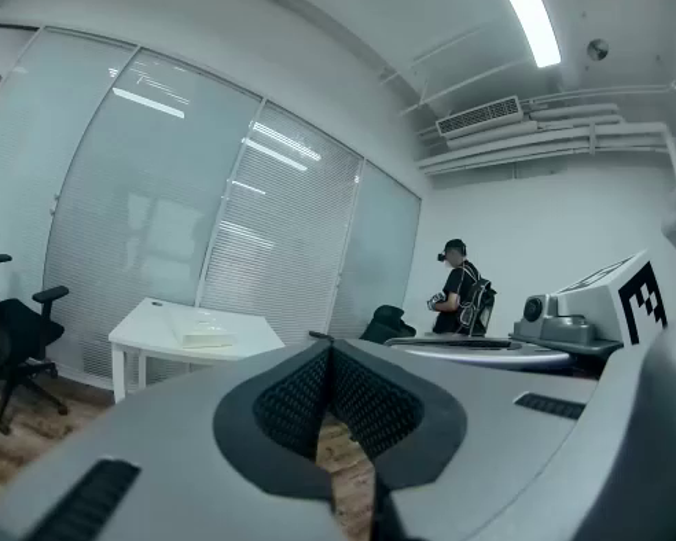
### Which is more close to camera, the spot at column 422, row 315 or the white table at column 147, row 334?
the white table at column 147, row 334

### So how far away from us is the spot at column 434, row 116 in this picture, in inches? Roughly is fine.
86 inches

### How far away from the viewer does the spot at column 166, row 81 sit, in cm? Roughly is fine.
78 centimeters

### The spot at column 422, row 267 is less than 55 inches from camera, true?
no

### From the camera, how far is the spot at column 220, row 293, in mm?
1311 millimeters

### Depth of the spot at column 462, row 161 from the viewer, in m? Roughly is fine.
1.98 meters

